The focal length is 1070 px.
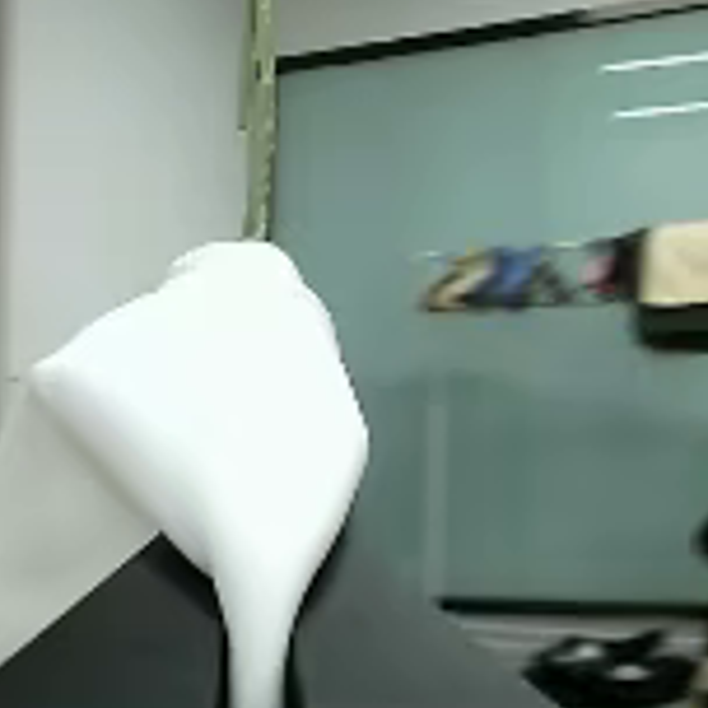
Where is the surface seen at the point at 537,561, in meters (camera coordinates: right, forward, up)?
(0.526, 3.125, -0.598)

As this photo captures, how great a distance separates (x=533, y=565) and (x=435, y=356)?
668mm

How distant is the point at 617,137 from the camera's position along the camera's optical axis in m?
2.908

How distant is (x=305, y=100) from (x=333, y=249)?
44.7cm

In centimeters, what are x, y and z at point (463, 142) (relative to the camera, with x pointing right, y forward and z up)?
(30.2, 304.2, 59.2)

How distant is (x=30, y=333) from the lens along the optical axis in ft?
7.867

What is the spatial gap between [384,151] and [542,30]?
0.531 meters

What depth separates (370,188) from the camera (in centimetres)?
312.9

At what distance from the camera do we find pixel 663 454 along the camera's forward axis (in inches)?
119.38

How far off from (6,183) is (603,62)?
1.600m

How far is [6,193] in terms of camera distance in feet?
7.621

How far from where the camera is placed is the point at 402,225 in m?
3.112

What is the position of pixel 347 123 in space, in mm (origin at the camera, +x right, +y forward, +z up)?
(-22, 3139, 672)

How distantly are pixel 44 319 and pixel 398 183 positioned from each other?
1149 millimetres

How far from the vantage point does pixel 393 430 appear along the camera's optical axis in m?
3.246

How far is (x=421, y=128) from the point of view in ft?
10.097

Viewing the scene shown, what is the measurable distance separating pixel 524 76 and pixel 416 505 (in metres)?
1.266

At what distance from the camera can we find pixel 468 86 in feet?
9.992
